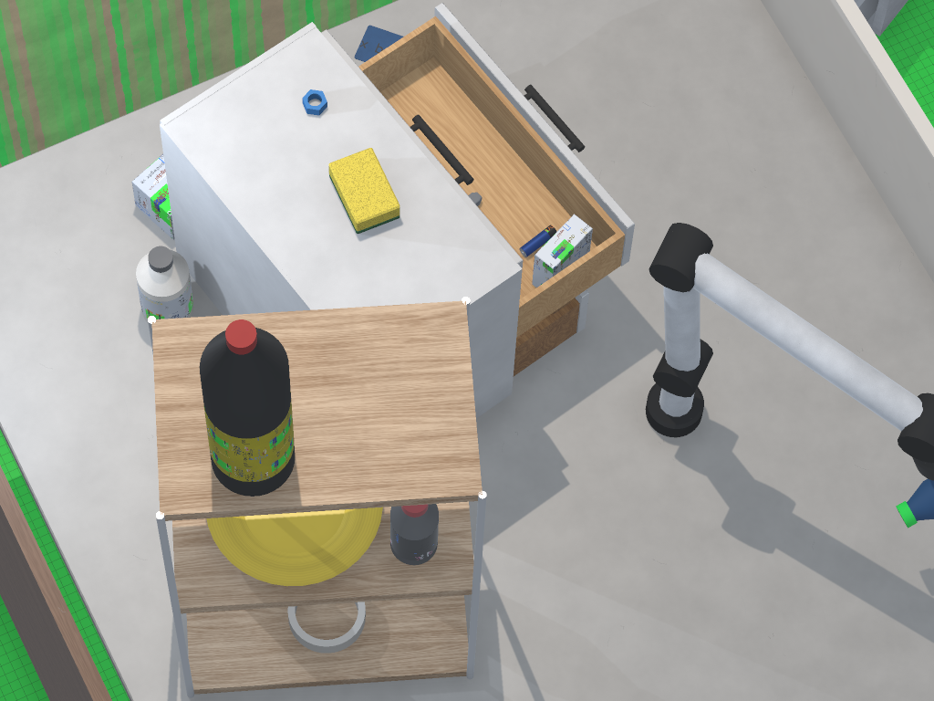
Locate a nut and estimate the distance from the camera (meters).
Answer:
(315, 96), 3.902 meters

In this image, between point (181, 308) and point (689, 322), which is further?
point (181, 308)

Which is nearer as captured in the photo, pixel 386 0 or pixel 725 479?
pixel 725 479

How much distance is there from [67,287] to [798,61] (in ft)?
3.28

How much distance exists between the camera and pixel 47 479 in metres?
4.09

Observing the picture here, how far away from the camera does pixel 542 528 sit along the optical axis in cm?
407.6

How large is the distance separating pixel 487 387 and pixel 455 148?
1.016 feet

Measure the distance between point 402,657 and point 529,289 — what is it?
18.74 inches

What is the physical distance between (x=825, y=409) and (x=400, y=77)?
67.7 centimetres

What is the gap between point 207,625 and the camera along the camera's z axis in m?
4.00

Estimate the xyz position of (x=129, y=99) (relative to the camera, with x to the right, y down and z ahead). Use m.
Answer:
(-0.494, -0.366, 4.848)

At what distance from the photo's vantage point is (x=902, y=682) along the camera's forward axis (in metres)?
4.00

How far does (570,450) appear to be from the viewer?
13.517 ft

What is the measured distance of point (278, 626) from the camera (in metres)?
4.00

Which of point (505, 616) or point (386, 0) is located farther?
point (386, 0)

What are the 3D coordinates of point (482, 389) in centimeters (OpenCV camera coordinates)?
(2.0, 4.7, 406.4)

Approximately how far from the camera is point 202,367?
10.676ft

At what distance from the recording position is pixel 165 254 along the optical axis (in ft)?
13.31
